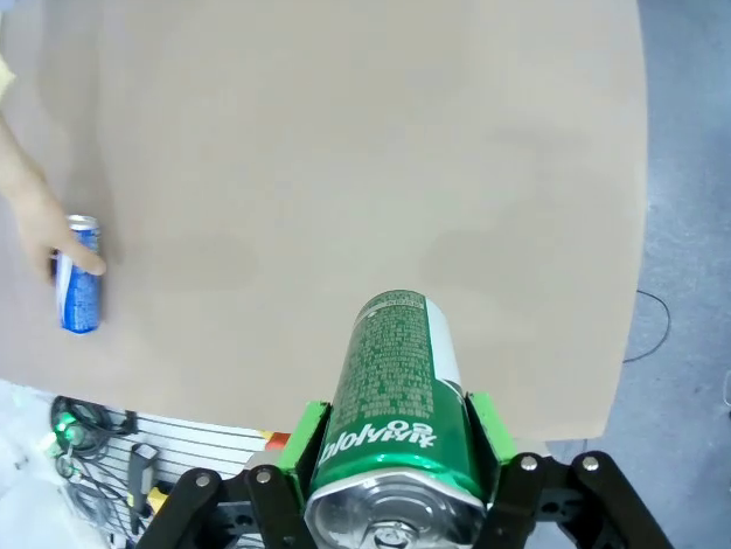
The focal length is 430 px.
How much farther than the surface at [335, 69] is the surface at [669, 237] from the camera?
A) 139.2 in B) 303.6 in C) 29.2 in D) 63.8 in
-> C
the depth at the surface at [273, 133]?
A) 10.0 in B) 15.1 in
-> B
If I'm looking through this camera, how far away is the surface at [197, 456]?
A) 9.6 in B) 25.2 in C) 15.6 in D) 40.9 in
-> B
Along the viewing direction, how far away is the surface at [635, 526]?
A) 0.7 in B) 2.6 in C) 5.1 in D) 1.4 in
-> B
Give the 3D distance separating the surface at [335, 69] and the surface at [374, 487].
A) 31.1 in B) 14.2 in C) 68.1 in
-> B
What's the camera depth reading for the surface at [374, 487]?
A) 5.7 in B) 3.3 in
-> B
